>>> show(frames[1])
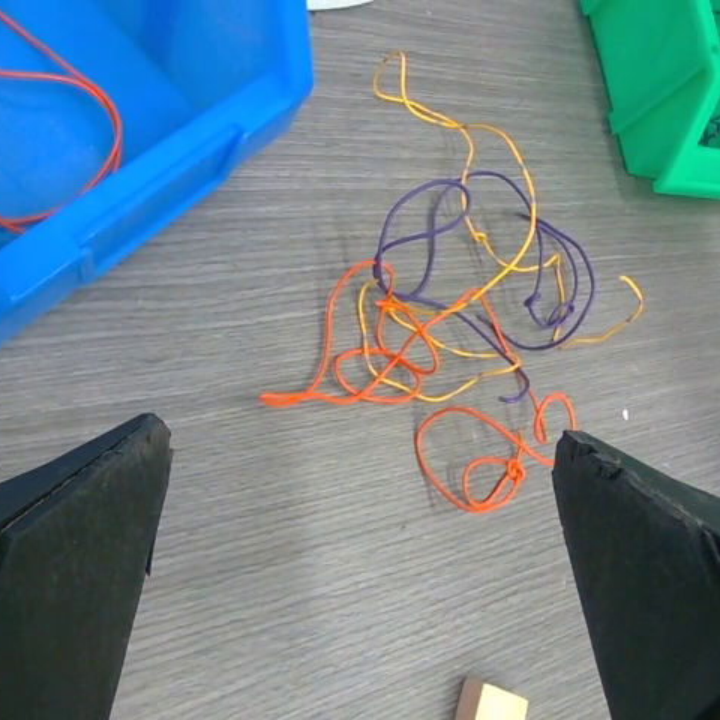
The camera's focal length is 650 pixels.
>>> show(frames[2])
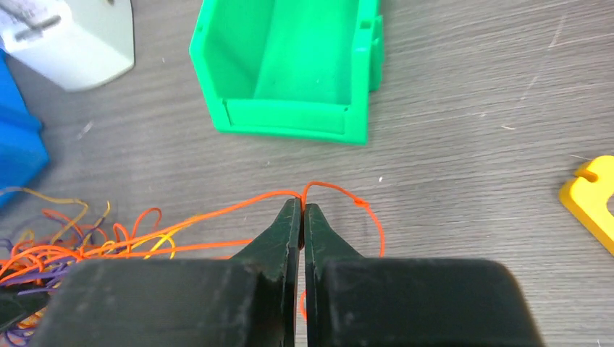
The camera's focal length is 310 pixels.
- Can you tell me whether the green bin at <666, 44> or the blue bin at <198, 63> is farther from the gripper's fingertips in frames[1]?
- the green bin
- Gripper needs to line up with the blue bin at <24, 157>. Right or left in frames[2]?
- left
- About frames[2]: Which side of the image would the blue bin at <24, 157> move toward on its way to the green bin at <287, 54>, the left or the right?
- right
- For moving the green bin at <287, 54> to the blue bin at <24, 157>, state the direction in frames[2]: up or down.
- down
